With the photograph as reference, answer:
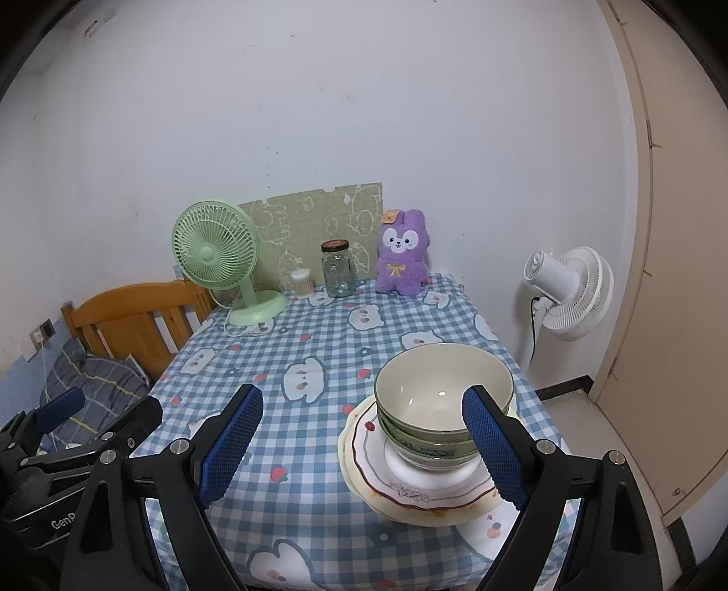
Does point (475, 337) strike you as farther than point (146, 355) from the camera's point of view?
No

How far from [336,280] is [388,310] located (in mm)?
152

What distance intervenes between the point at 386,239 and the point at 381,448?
1.738ft

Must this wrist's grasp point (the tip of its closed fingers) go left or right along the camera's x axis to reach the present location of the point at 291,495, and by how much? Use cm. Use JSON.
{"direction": "left", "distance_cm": 8.4}

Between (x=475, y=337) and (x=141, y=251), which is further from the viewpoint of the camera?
(x=141, y=251)

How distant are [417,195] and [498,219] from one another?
265 mm

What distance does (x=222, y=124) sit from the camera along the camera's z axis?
577 millimetres

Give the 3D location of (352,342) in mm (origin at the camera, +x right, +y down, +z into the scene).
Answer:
(-19, 58, 551)

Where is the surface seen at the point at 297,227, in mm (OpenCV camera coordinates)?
(-178, -235, 741)

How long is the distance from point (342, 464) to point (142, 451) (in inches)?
13.80

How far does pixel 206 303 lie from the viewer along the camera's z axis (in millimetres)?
788

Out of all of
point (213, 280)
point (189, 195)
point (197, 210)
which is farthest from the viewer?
point (189, 195)

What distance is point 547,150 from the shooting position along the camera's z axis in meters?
0.628

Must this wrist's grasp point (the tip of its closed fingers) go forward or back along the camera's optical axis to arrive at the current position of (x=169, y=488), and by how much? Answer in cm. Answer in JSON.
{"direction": "back", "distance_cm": 7.8}

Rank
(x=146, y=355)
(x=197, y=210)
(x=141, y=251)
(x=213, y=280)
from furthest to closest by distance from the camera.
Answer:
1. (x=146, y=355)
2. (x=141, y=251)
3. (x=213, y=280)
4. (x=197, y=210)

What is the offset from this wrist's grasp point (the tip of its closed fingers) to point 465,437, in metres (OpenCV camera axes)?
(0.076, 0.057, 0.056)

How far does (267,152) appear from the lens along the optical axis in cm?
63.3

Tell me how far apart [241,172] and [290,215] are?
0.194m

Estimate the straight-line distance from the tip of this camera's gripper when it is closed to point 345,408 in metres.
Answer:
0.291

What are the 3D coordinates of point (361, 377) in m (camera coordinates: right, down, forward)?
(-0.002, 0.107, 0.455)

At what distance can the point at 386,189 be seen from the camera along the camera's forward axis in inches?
27.56

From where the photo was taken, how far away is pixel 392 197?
711mm

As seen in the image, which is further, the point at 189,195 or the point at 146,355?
the point at 146,355

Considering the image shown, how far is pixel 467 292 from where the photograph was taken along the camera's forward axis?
0.850m

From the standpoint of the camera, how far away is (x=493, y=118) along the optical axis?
595mm

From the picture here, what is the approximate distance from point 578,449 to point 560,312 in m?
0.750

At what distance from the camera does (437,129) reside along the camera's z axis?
62.0cm
